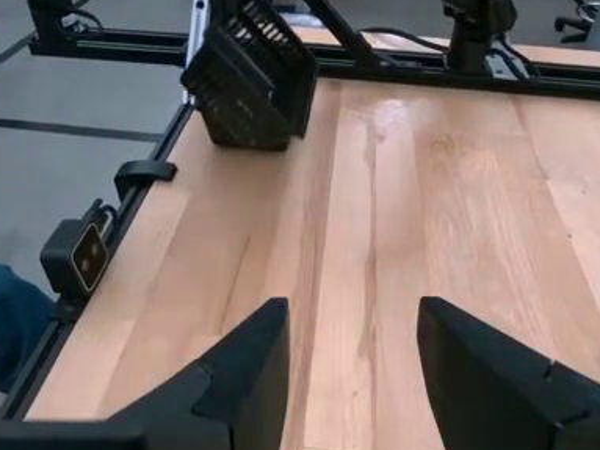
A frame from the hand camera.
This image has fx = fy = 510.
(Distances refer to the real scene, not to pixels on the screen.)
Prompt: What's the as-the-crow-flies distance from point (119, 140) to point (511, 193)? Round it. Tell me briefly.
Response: Best guess: 1.8 meters.

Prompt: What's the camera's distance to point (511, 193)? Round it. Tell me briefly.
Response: Roughly 0.5 meters from the viewpoint.

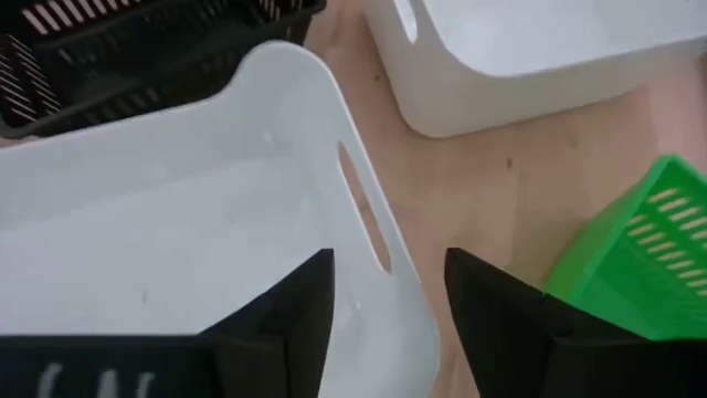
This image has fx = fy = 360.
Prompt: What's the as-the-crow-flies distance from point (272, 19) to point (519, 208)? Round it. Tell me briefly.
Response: Best guess: 0.2 meters.

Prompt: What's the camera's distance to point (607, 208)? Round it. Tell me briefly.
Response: Roughly 0.2 meters from the viewpoint.

